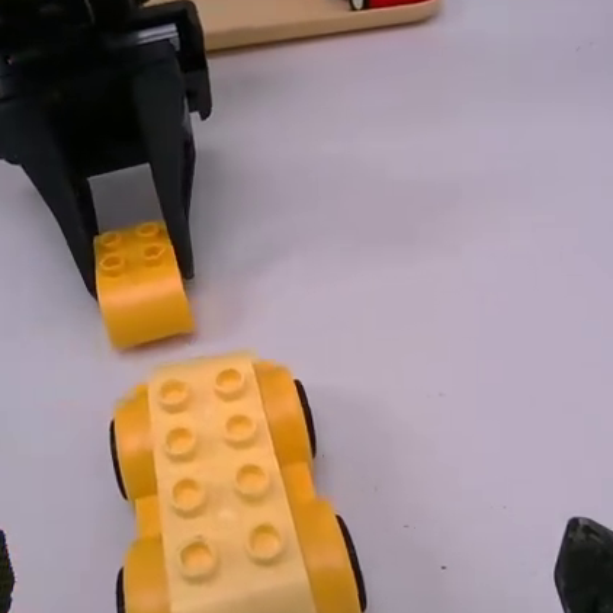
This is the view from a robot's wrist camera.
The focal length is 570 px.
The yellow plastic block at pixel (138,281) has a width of 0.031 m.
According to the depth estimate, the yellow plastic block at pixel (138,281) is 0.213 m from the camera.
